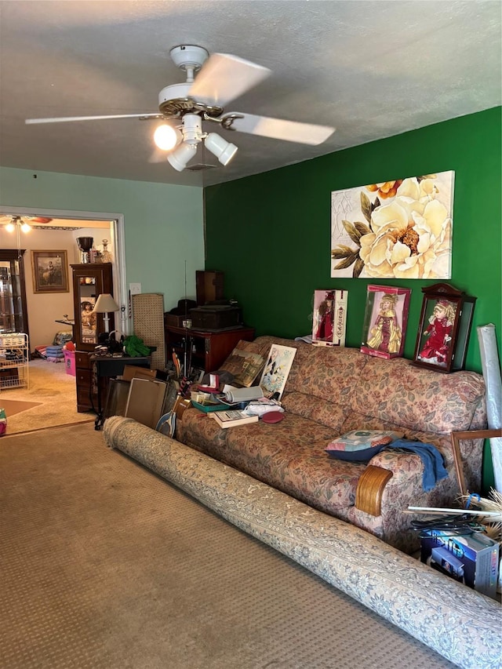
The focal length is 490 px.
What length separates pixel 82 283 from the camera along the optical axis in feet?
17.8

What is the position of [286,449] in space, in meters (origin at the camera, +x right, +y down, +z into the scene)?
(0.22, 0.72, 3.04)

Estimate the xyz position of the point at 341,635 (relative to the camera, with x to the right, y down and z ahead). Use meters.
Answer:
(0.36, 1.19, 1.92)

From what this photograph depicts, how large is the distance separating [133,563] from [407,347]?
2.22m

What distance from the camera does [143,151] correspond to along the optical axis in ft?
12.3

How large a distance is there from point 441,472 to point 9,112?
124 inches

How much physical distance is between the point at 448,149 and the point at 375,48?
1.26 metres

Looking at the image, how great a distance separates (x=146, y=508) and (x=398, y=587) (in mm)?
1533

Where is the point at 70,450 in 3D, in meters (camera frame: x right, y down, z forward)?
(-1.45, 0.93, 3.90)

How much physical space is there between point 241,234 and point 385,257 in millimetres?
1920

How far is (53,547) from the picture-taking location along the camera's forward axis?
2.51m

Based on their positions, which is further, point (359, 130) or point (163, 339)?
point (163, 339)

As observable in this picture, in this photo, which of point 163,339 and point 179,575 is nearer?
point 179,575

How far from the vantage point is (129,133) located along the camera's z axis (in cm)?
323

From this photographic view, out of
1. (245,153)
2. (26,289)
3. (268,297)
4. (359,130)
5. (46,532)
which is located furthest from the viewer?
(26,289)

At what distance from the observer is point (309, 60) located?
7.10 feet

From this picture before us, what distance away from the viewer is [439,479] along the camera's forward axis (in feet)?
8.33

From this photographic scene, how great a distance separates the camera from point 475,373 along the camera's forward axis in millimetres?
2924

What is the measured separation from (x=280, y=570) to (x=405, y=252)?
2.20 meters

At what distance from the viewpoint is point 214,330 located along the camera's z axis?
470 centimetres

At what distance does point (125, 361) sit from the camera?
465 centimetres

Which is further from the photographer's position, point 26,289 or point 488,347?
point 26,289

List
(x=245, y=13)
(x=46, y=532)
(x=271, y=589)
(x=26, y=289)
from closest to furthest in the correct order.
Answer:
(x=245, y=13) → (x=271, y=589) → (x=46, y=532) → (x=26, y=289)
